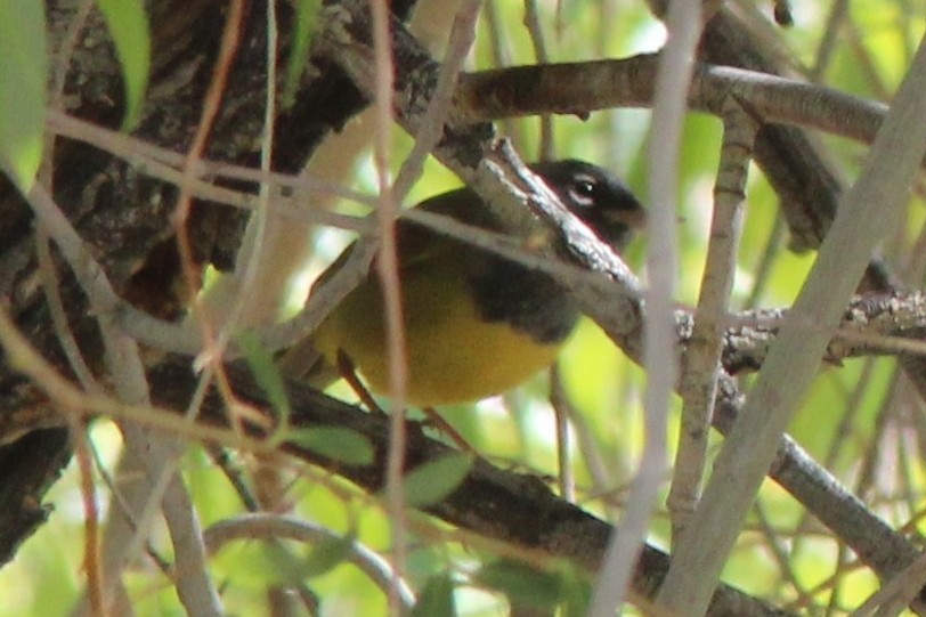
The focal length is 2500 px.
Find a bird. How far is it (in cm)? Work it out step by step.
Pixel: (472, 295)
Endpoints: (322, 387), (634, 197)
Apparent size = √((634 - 322)² + (387 - 197)²) = 365 px
True size ≈ 9.3 cm
Distance from the camera = focal length × true size / apparent size = 2500 × 9.3 / 365 = 63.7 cm
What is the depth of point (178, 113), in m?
0.473
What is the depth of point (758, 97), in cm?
45.4
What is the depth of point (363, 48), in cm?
46.3
